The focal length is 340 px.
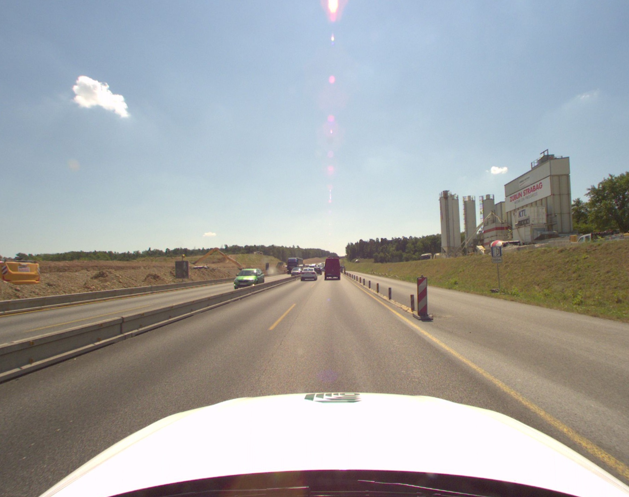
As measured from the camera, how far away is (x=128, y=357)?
603 centimetres

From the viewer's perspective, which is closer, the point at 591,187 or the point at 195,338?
the point at 195,338

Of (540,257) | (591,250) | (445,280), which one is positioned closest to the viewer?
(591,250)

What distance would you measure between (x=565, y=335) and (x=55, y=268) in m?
61.2

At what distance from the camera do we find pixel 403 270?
5814 centimetres

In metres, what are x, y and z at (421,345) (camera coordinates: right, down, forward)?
(2.13, 1.90, 6.49)

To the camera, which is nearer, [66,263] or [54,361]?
[54,361]

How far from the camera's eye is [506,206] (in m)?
70.9

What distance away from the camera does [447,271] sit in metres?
35.6

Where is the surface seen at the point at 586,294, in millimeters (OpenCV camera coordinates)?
(11928, 2005, 14222)

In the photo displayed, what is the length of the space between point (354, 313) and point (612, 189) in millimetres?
63318

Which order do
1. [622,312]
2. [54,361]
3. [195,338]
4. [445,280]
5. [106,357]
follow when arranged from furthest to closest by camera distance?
1. [445,280]
2. [622,312]
3. [195,338]
4. [106,357]
5. [54,361]

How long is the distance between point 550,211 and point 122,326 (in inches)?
2483

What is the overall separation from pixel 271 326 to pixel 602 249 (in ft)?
61.2

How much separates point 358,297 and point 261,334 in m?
9.60

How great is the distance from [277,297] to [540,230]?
50320 millimetres

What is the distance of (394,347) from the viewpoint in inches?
250

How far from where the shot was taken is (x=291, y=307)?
1292cm

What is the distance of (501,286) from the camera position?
740 inches

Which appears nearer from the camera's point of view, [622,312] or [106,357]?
[106,357]

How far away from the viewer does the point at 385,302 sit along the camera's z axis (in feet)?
47.0

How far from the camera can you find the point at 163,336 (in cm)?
780

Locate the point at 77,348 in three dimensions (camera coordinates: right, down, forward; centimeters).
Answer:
(-427, 179, 620)
